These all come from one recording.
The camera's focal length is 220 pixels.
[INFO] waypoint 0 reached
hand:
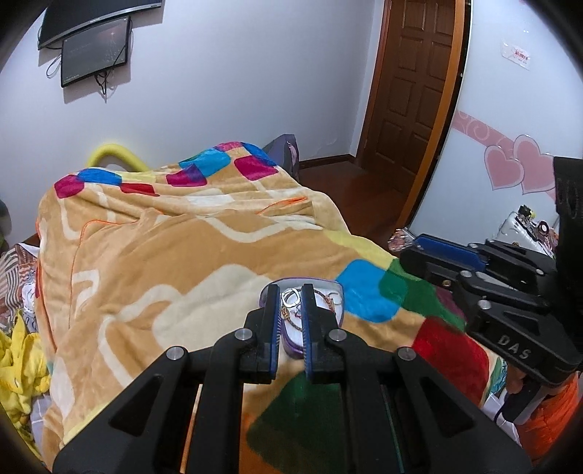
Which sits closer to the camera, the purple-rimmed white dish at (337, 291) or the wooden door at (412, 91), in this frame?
The purple-rimmed white dish
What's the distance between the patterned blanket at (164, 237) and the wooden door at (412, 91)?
About 192.0 centimetres
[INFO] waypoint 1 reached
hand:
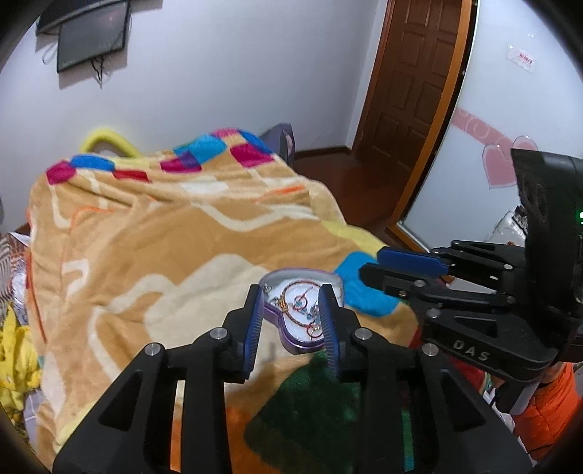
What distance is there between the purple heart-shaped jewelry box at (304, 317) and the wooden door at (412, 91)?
About 188.6 centimetres
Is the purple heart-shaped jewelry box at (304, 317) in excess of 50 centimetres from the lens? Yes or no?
No
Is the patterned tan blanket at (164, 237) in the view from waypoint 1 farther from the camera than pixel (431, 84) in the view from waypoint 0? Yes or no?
No
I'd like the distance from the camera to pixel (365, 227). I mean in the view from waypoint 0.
About 138.6 centimetres
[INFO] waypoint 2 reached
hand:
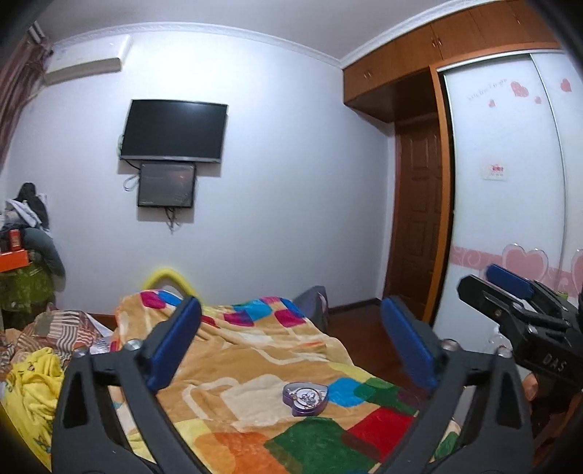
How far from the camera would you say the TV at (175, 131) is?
About 122.0 centimetres
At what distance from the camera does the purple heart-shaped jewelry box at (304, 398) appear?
About 39.1 centimetres
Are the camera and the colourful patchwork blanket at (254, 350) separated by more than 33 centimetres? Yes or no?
Yes
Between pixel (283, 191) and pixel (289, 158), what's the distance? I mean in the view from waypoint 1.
About 98.0 centimetres
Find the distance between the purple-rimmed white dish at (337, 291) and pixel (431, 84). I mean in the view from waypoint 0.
About 180.6 centimetres
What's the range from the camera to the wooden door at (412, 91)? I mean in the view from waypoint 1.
About 131.5 centimetres
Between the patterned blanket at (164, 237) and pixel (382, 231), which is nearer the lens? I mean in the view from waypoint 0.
The patterned blanket at (164, 237)
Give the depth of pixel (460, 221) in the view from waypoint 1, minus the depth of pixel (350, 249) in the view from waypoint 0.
55.8 centimetres
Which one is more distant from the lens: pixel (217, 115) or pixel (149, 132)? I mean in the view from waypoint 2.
Pixel (217, 115)
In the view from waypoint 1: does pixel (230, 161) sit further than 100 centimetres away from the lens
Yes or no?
No
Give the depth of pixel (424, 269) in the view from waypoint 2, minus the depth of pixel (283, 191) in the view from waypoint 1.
127.9 centimetres
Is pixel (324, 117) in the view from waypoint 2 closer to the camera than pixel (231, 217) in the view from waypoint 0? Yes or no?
No
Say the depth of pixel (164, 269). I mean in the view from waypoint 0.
About 26.6 centimetres
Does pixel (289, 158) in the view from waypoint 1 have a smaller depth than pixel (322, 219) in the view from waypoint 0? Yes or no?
No
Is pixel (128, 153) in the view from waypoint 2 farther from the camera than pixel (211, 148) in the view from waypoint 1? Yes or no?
Yes
